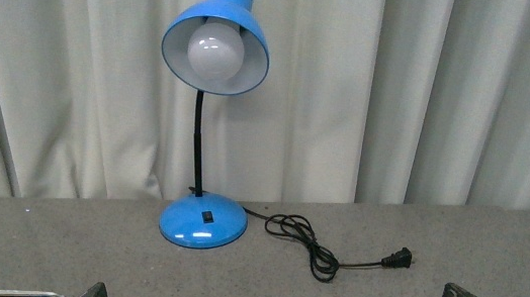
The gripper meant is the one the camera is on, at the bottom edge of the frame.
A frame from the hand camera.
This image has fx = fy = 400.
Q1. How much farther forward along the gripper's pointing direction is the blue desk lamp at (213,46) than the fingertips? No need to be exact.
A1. 35 cm

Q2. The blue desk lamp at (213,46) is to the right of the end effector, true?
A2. No

